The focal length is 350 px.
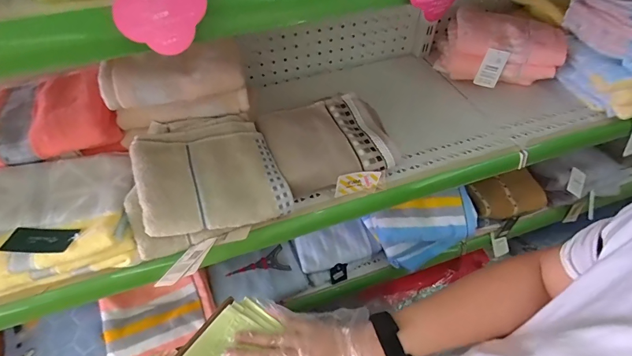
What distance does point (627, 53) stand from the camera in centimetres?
57.6

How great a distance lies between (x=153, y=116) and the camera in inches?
20.20

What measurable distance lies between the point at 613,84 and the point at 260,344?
702mm

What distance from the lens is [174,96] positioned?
1.639 feet

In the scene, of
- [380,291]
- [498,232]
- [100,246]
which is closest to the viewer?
[100,246]

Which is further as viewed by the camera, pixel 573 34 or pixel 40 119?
pixel 573 34

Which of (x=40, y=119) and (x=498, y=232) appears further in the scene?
(x=498, y=232)

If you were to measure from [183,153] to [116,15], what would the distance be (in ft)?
0.863

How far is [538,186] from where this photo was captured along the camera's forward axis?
0.869 metres

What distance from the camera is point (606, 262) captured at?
25.0cm

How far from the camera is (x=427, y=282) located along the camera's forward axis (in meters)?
1.012

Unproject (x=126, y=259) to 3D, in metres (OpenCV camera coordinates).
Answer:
(-0.238, 0.103, 0.434)

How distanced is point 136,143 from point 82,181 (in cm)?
9.1

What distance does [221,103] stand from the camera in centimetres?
53.3

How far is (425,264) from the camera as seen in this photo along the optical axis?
2.689 ft

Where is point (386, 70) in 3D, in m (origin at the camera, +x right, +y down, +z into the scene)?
(0.169, -0.260, 0.833)

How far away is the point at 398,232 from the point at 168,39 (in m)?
0.558

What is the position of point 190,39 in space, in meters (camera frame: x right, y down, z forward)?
(-0.086, -0.094, 0.236)

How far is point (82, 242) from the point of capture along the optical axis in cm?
40.3

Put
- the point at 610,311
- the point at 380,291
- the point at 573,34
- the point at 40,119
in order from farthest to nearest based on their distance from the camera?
the point at 380,291 → the point at 573,34 → the point at 40,119 → the point at 610,311

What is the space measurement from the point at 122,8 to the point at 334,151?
0.331 m

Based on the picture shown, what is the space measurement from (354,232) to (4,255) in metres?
0.594

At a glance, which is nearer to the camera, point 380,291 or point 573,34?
point 573,34
